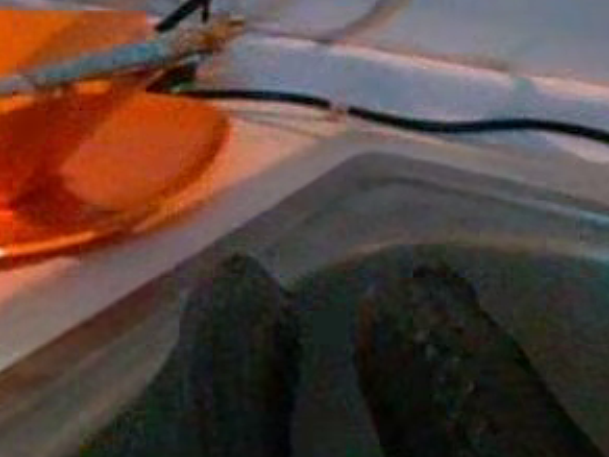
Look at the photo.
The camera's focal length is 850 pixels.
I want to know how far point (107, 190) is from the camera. About 31.5cm
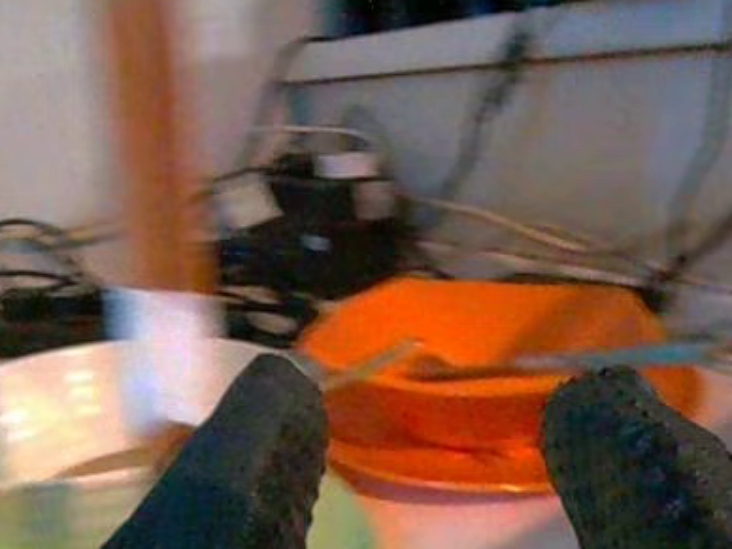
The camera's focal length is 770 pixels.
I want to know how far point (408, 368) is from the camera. About 43.1cm
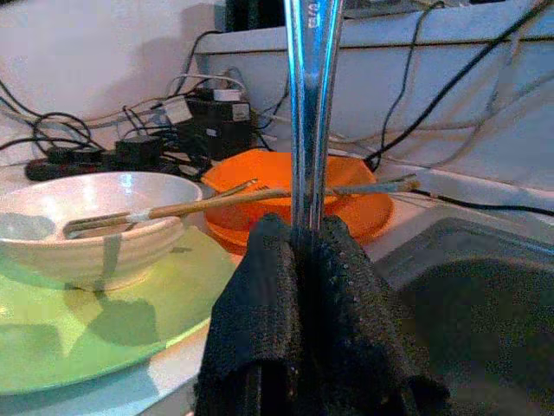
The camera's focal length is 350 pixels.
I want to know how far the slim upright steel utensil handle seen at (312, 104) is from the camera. About 7.8cm
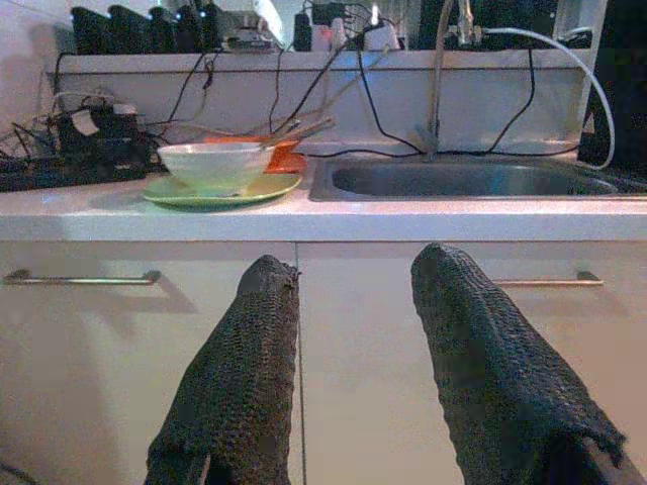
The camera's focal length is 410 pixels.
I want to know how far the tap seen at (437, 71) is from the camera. About 85.2cm
